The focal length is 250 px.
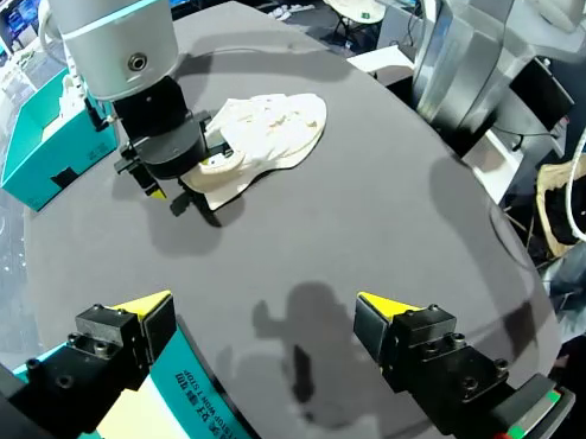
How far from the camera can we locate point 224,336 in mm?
324

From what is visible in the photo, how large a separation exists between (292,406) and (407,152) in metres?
0.48

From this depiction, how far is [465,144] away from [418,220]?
0.66 metres

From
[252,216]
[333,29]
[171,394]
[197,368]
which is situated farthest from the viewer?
[333,29]

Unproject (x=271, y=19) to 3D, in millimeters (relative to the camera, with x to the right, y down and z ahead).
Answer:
(-63, -682, 658)

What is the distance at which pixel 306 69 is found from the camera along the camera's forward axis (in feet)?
1.76

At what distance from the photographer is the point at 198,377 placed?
269 millimetres

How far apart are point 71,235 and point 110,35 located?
454 millimetres

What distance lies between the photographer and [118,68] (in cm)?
13.1

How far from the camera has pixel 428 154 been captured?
0.45 m

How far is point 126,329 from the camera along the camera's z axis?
0.199ft

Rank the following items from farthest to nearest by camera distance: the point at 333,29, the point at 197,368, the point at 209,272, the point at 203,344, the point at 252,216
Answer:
the point at 333,29
the point at 252,216
the point at 209,272
the point at 203,344
the point at 197,368

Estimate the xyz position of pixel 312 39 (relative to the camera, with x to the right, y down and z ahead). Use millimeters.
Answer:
(66, -522, 597)

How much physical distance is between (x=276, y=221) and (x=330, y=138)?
0.19 m

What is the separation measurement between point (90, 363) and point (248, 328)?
1.011 feet

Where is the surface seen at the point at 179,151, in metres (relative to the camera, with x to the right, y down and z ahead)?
(-0.103, -0.062, 0.208)

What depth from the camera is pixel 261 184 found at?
0.41 m

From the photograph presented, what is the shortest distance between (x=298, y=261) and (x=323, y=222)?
0.07 metres

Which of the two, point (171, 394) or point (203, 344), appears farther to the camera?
point (203, 344)

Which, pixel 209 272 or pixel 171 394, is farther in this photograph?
pixel 209 272

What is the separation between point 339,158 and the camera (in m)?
0.44

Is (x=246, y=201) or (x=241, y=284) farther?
(x=246, y=201)

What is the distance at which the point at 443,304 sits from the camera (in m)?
0.34
